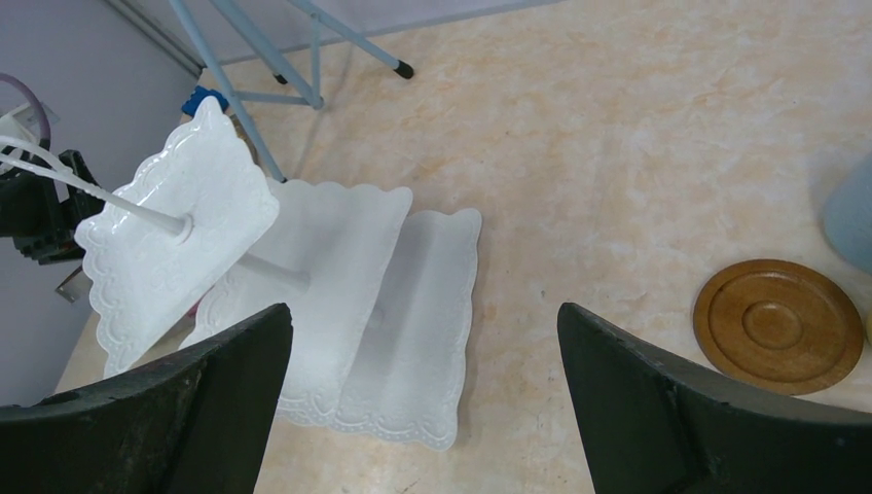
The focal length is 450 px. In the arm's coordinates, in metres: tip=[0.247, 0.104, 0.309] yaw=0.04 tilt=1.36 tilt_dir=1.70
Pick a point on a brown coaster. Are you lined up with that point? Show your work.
Brown coaster: at (776, 318)
Going straight down, the gripper lands at: (559, 412)
Offset right in the picture ≈ 0.182 m
Offset up in the picture ≈ 0.062 m
Picture right, in the arm's axes = (cos(yaw), sin(yaw)) = (cos(0.04), sin(0.04)) = (0.999, 0.040)
Picture up, in the arm's axes = (-sin(yaw), cos(yaw)) = (-0.040, 0.999)
Move = offset right * picture right + offset up * picture up = 0.182 * (0.999, 0.040) + 0.062 * (-0.040, 0.999) = (0.179, 0.069) m
New position = tip + move = (0.247, 0.104) + (0.179, 0.069) = (0.426, 0.173) m
Distance to move = sqrt(0.179^2 + 0.069^2) = 0.192 m
Lined up (within 0.02 m)? 0.192 >= 0.02, so no
